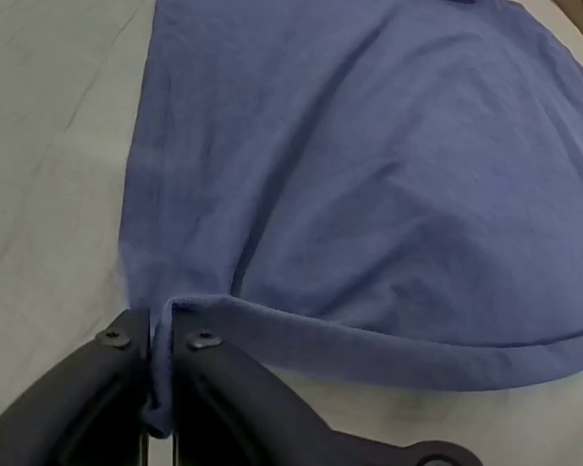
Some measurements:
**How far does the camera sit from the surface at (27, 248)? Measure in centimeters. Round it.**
16

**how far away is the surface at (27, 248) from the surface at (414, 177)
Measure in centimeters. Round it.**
24

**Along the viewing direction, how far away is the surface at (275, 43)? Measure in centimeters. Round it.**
30

